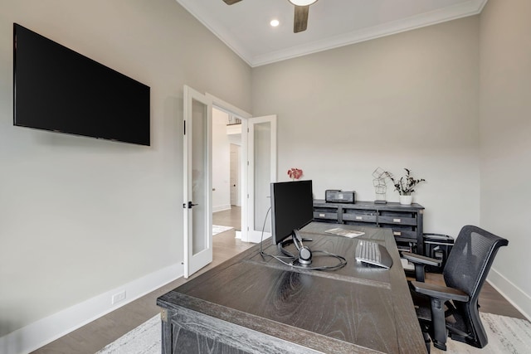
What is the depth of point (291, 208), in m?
1.41
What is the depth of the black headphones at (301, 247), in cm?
130.7
